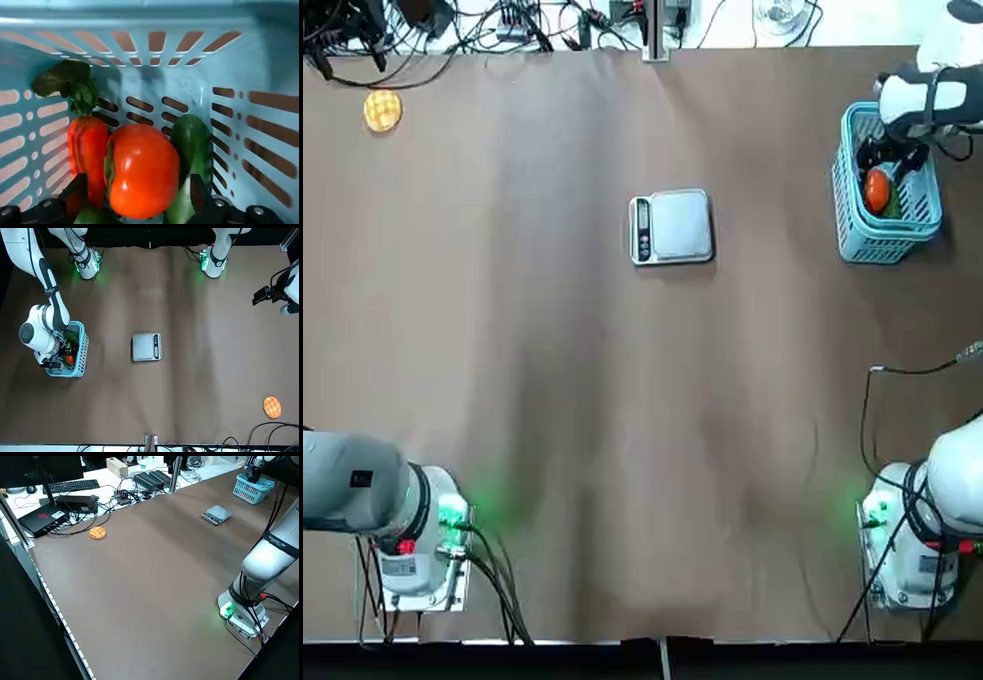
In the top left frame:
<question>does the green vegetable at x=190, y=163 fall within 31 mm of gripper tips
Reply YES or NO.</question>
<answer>NO</answer>
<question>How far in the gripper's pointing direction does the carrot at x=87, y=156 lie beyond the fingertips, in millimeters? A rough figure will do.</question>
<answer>24 mm</answer>
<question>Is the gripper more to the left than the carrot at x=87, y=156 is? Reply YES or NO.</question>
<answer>NO</answer>
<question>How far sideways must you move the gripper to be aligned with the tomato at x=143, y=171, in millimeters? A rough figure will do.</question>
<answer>3 mm right</answer>
